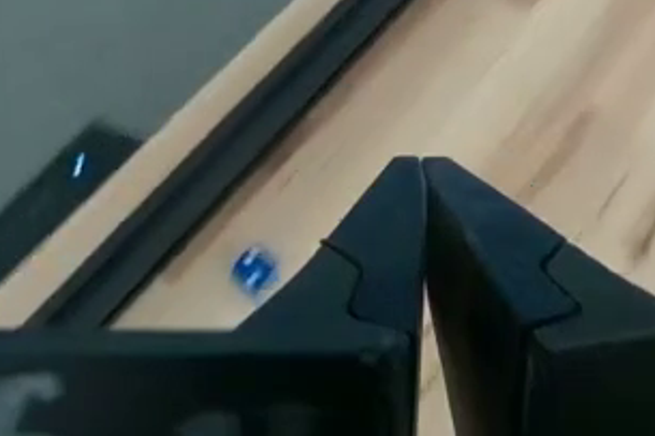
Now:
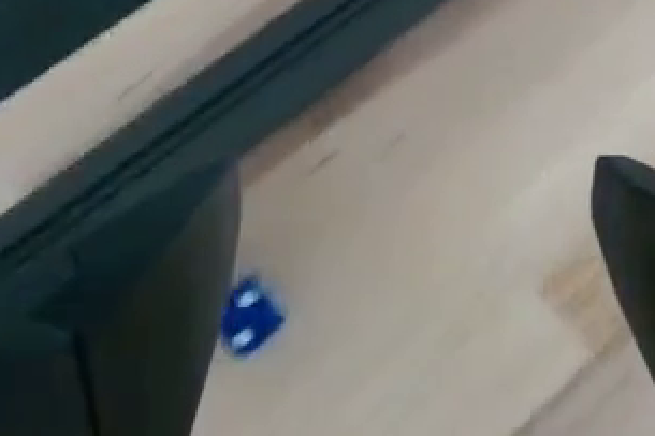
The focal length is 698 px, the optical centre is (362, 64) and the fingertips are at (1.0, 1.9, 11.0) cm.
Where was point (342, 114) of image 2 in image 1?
[292, 154]
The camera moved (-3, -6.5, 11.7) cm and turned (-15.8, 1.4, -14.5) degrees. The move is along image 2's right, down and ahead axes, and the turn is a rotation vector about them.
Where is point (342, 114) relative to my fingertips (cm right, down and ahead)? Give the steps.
Same point in image 1: (292, 154)
Lens distortion: small
Corrected for the turn = (292, 154) rotated by (15.8, -1.4, 14.5) degrees = (278, -61)
Disparity in y = -61 - 114 = -175 px
Pixels from centre = -61 - 64 = -125 px
Depth = (focal length * move down - pixels from centre * move ahead) / disparity = (698 * (-6.5) - (-125) * 11.7) / (-175) = (-4537 - (-1462.5)) / (-175) = -3074.5 / (-175) = 17.6 cm
Right of the camera = (x - centre x) * depth / focal length = (342 - 362) * 17.6 / 698 = -0.5 cm
Down from the camera = (y - centre y) * depth / focal length = (114 - 64) * 17.6 / 698 = 1.3 cm
From the fingertips = (right, down, depth) - fingertips = (-0.5, 1.3, 17.6) - (1.0, 1.9, 11.0) = (-1.5, -0.6, 6.6) cm
Between the fingers? no
